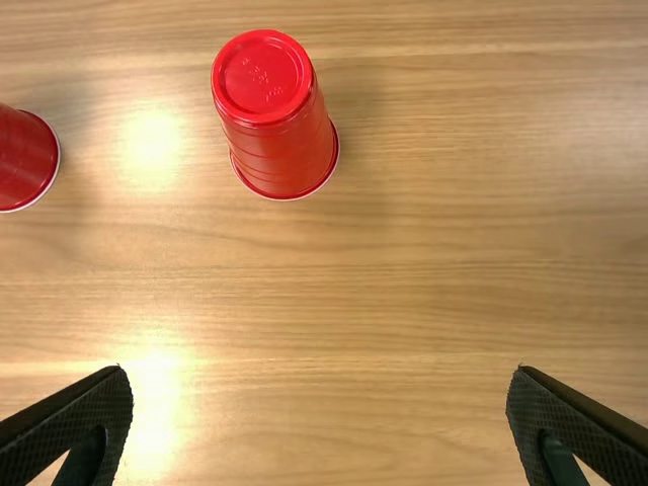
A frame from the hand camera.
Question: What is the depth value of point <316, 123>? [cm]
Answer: Roughly 26.9 cm

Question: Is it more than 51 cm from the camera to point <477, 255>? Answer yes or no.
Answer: No

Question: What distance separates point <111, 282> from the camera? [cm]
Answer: Roughly 33.9 cm

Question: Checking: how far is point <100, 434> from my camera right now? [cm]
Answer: Roughly 8.4 cm

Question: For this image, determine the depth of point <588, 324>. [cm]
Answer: Roughly 32.0 cm

